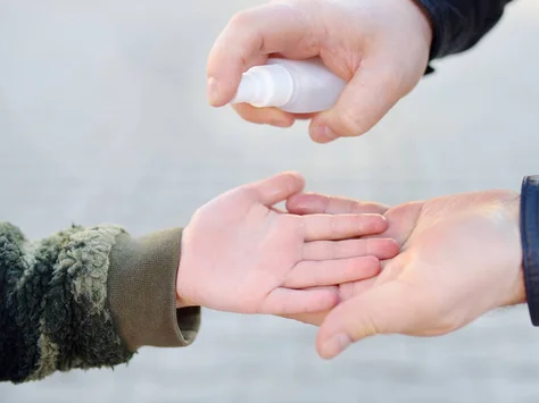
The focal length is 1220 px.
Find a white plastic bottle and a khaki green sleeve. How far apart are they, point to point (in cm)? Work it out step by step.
White plastic bottle: pixel (290, 86), depth ≈ 72.3 cm
Khaki green sleeve: pixel (149, 292), depth ≈ 71.1 cm
Offset across the image ≈ 14.5 cm
Depth offset = 72.3 - 71.1 = 1.2 cm
Distance = sqrt(offset across the image^2 + depth offset^2) = sqrt(14.5^2 + 1.2^2) = 14.5 cm
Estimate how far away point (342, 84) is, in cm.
76.5
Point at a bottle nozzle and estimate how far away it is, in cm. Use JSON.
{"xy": [265, 86], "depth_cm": 70.7}
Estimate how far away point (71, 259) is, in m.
0.71
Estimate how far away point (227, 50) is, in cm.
69.4
